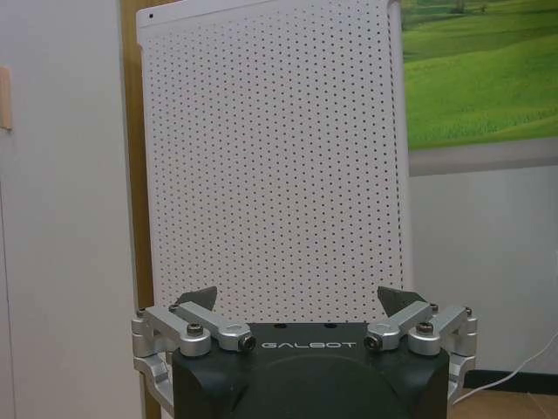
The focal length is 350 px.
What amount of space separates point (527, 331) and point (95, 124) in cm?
134.2

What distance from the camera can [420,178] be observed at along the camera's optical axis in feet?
3.586

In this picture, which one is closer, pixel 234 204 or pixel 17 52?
pixel 234 204

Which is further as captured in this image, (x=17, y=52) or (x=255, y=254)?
(x=17, y=52)

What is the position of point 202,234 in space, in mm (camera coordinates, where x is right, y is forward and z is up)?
(-159, 711, -38)

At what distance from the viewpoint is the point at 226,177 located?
0.695 meters

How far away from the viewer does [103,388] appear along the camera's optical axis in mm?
830

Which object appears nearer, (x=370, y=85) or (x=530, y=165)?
(x=370, y=85)

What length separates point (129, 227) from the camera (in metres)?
0.798

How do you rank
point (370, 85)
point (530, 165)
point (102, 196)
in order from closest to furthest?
1. point (370, 85)
2. point (102, 196)
3. point (530, 165)

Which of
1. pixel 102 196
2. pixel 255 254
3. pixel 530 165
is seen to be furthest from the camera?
pixel 530 165

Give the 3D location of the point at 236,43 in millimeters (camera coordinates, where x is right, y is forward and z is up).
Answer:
(-85, 681, 345)

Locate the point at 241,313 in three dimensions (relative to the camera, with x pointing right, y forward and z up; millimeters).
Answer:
(-76, 696, -199)

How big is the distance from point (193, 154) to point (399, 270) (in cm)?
46.5

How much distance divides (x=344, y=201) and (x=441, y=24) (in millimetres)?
807

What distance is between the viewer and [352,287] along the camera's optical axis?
642 millimetres

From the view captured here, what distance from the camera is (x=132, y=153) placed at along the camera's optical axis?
2.664 ft

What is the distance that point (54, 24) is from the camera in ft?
2.739

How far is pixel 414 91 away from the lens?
108.6 cm

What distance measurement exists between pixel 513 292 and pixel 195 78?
1.082 metres

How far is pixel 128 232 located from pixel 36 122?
1.259 ft

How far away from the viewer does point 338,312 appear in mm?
650

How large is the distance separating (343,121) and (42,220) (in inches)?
30.53
